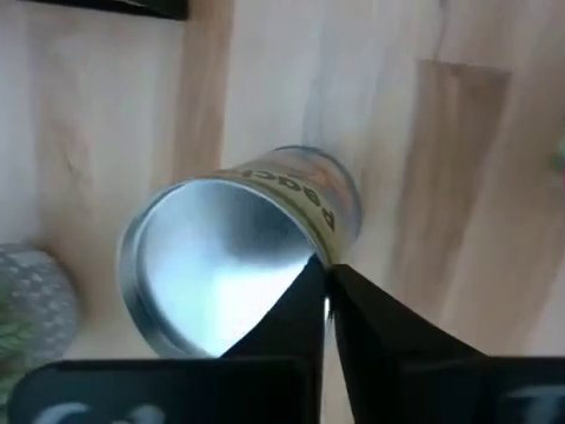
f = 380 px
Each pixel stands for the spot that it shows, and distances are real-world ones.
As the crow flies, pixel column 357, row 223 to pixel column 62, row 242 is 20.6 centimeters.
Ranking pixel column 560, row 157 and pixel column 62, row 242 by depth, the farther comes out as pixel column 62, row 242.
From the viewpoint of this photo, pixel column 357, row 223 is 18.4 centimeters away.
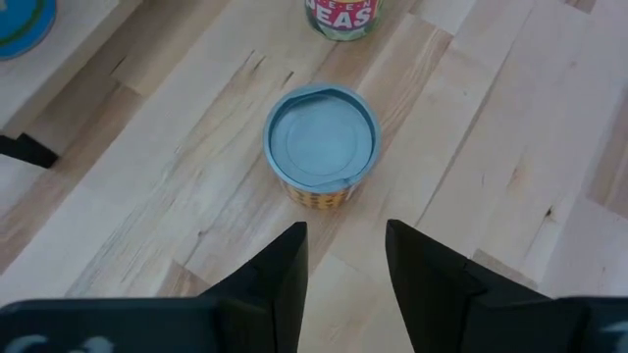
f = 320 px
As the crow flies, pixel column 498, row 79 to pixel column 61, row 102 is 34.4 centimeters.
Ranking pixel column 404, row 274 and pixel column 526, row 197 by depth, the farther comes out as pixel column 526, row 197.
From the viewpoint of this photo, pixel column 65, row 216 is 22.1 centimeters away.
